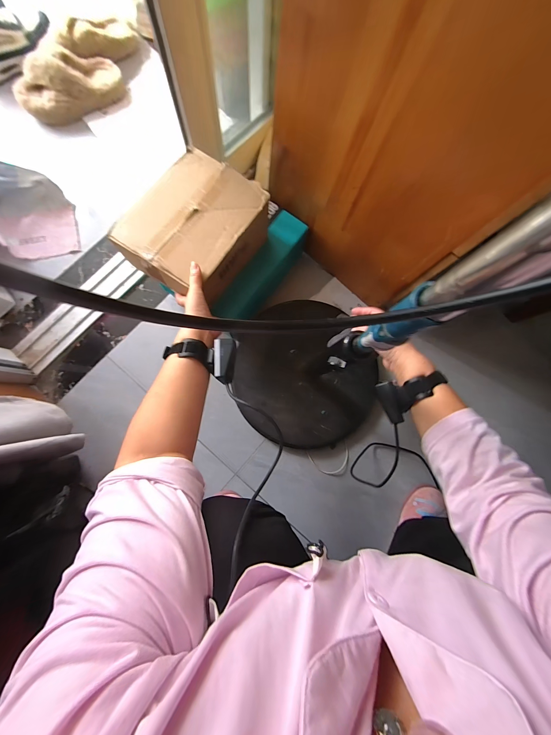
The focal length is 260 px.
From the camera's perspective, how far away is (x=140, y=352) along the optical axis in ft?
2.28

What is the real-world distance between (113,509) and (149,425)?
0.337 feet

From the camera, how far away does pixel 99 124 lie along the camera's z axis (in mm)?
778

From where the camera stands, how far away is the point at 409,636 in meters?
0.18

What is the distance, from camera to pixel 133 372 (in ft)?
2.27

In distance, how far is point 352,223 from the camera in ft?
1.81

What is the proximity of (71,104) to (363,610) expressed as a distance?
4.100 feet

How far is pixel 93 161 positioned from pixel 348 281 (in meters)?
0.85

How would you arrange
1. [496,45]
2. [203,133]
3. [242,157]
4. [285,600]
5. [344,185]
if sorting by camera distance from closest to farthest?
[285,600] → [496,45] → [344,185] → [203,133] → [242,157]

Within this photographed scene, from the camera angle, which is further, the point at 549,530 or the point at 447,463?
the point at 447,463

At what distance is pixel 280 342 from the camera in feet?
2.13

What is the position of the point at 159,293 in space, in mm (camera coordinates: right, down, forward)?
(-318, -203, 716)

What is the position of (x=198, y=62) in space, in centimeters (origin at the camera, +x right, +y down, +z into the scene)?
(-13.1, -51.7, 44.4)

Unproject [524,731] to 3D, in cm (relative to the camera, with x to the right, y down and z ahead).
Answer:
(12.1, 17.7, 12.8)

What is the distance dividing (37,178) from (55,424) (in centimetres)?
68.6

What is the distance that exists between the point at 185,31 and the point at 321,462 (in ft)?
2.75

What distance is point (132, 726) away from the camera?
134 millimetres

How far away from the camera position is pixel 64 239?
729 mm

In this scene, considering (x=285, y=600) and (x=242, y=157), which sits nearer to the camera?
(x=285, y=600)

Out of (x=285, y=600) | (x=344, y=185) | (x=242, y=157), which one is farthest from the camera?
(x=242, y=157)

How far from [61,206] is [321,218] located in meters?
0.73

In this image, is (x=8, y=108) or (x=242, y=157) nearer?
(x=242, y=157)

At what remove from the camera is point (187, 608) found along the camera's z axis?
201 millimetres
